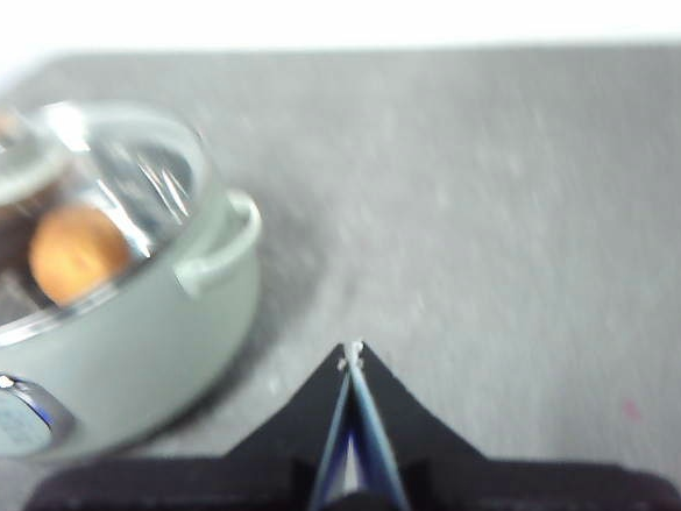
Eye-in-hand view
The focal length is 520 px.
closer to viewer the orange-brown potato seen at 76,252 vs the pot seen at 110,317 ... The pot
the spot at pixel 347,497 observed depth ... 8.8 cm
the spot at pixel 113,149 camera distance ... 43.4 cm
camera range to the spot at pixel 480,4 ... 69.6 cm
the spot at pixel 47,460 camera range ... 34.0 cm
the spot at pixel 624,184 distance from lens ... 47.8 cm
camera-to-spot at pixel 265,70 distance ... 77.4 cm
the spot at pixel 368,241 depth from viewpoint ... 48.1 cm
